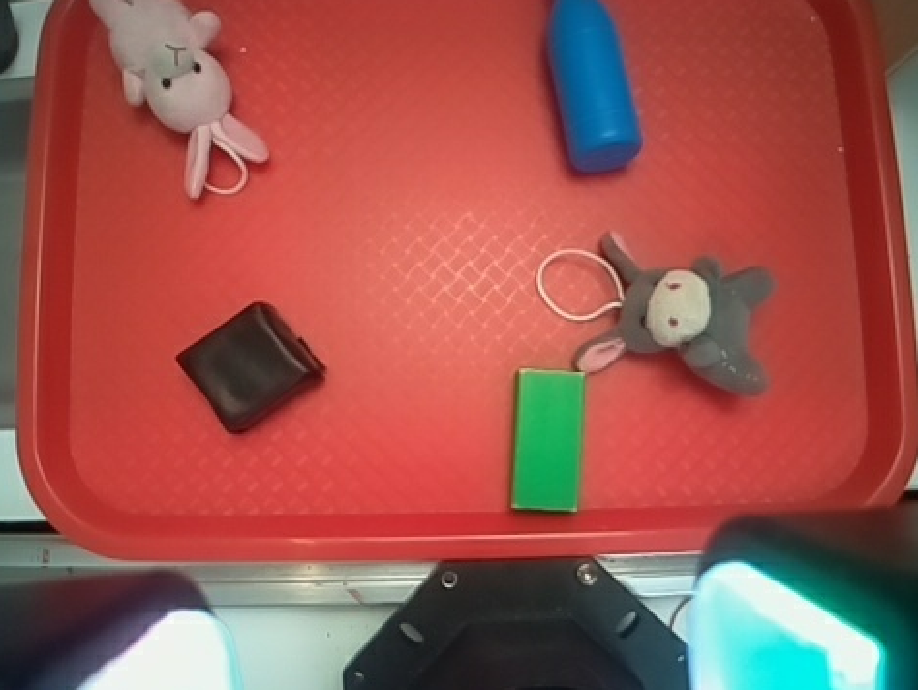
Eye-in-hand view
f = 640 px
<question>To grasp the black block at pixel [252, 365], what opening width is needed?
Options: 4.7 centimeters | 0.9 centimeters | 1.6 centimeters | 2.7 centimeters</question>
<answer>4.7 centimeters</answer>
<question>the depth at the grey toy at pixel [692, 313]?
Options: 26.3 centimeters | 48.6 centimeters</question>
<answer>26.3 centimeters</answer>
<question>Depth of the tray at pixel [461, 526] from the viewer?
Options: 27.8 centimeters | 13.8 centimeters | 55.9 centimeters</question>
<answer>27.8 centimeters</answer>
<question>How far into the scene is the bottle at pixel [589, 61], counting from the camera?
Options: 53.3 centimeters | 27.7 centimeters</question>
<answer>27.7 centimeters</answer>
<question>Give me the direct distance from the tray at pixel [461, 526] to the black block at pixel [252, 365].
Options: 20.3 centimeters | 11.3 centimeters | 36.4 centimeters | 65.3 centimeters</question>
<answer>11.3 centimeters</answer>
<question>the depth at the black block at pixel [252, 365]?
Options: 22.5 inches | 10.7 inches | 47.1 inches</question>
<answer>10.7 inches</answer>
